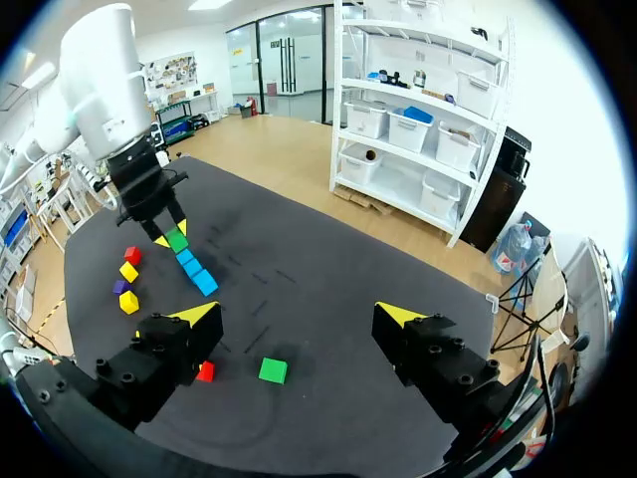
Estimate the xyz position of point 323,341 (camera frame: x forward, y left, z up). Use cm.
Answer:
(28.4, -2.8, -16.3)

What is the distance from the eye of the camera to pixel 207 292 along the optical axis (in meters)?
0.330

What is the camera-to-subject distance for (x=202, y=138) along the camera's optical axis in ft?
9.607

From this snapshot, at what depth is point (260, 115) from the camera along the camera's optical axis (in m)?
3.688

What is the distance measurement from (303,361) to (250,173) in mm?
2018

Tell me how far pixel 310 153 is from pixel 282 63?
208.9cm

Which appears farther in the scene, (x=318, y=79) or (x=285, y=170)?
(x=318, y=79)

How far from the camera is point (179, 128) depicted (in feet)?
9.526

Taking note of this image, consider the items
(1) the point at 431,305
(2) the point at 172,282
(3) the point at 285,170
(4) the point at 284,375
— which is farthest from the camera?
(3) the point at 285,170

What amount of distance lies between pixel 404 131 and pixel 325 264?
1.172 m

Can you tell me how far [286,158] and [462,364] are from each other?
2.386 meters

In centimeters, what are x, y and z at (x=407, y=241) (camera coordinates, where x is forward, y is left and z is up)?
(138.9, -73.6, -6.8)

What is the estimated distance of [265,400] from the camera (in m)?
0.216

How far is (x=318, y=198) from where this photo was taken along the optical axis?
174.1 cm

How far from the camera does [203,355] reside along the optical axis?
77 millimetres

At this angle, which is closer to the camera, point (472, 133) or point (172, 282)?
point (172, 282)

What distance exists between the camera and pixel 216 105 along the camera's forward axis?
343.0 cm

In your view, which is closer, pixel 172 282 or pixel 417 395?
pixel 417 395

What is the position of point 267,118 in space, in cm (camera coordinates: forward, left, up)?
(348.9, 70.8, 213.6)

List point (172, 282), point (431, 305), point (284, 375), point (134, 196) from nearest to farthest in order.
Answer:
point (134, 196)
point (284, 375)
point (431, 305)
point (172, 282)

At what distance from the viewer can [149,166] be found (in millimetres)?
201

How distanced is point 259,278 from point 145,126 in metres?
0.302

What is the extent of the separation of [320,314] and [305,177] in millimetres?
1771
